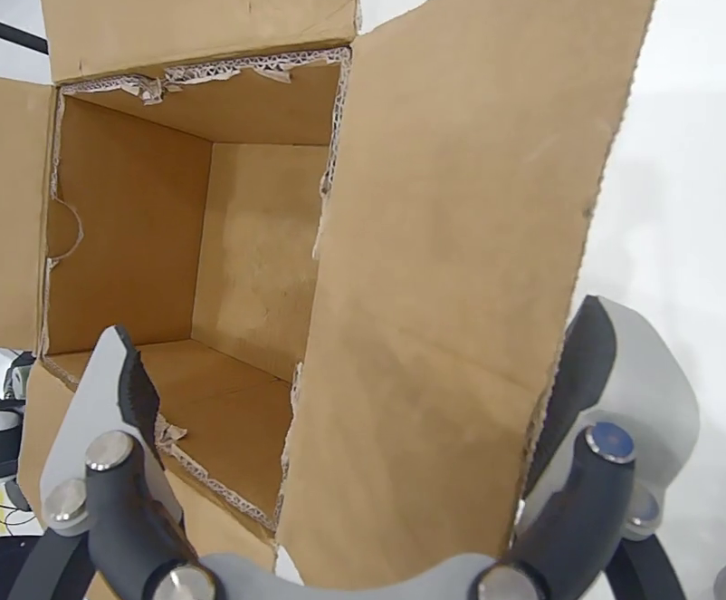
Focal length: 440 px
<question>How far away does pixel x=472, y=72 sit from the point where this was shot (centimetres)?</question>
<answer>11.2</answer>
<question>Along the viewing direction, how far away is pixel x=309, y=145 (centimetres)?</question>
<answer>37.6</answer>
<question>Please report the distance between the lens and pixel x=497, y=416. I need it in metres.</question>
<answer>0.107</answer>
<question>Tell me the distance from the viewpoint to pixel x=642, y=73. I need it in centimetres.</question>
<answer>24.7</answer>
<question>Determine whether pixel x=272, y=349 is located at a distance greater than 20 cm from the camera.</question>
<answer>yes</answer>
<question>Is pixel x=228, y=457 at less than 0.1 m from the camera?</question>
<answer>no</answer>
